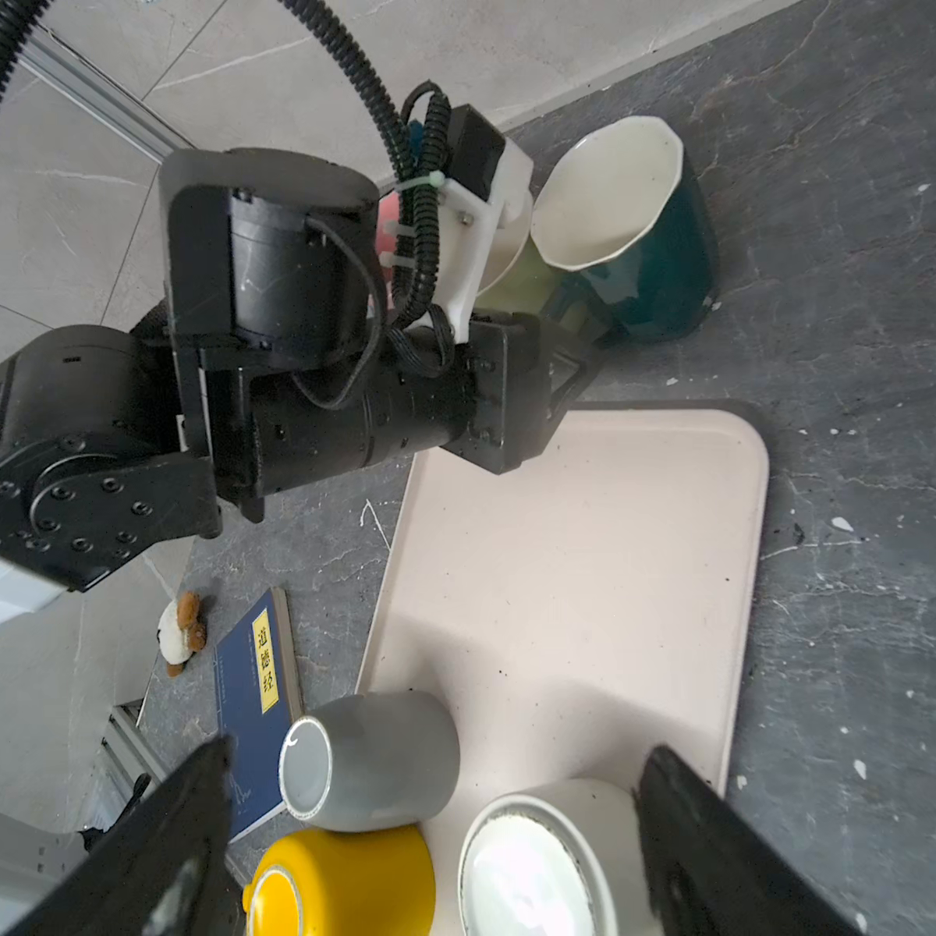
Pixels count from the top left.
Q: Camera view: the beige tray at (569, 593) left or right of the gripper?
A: It's right for the beige tray at (569, 593).
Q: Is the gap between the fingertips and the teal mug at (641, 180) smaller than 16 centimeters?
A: no
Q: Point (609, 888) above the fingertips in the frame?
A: No.
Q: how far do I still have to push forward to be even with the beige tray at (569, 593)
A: Approx. 0.214 meters.
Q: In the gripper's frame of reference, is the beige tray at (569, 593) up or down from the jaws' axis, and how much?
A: It's 0.135 meters down.
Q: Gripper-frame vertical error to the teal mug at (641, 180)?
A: Go 0.092 meters up.
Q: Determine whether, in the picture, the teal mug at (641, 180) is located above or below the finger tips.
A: The teal mug at (641, 180) appears above the finger tips in the picture.
